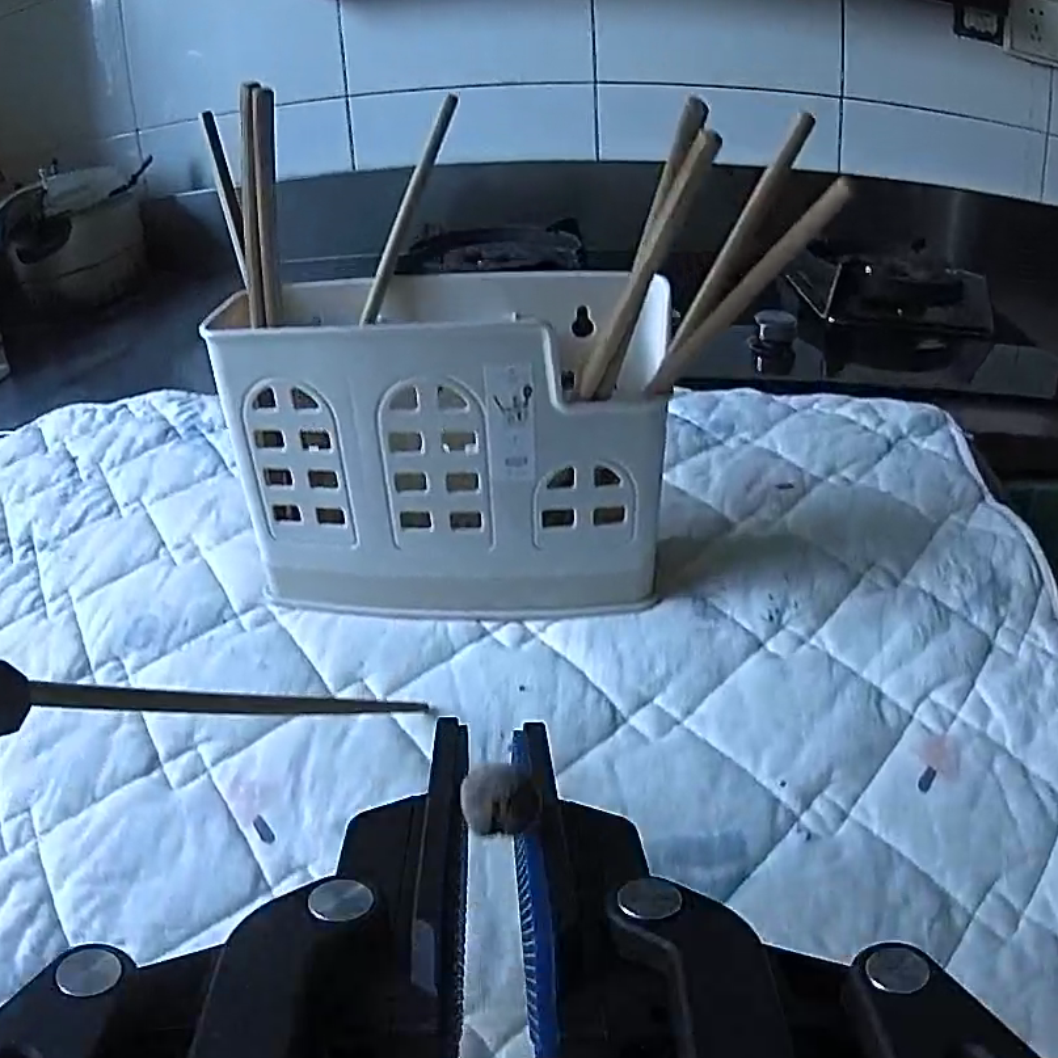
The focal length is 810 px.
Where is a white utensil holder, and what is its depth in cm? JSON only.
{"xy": [418, 464], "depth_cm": 33.4}
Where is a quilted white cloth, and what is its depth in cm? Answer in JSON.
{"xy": [863, 730], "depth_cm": 29.5}
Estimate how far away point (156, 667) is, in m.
0.35
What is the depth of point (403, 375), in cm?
31.0
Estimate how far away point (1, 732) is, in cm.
17.1
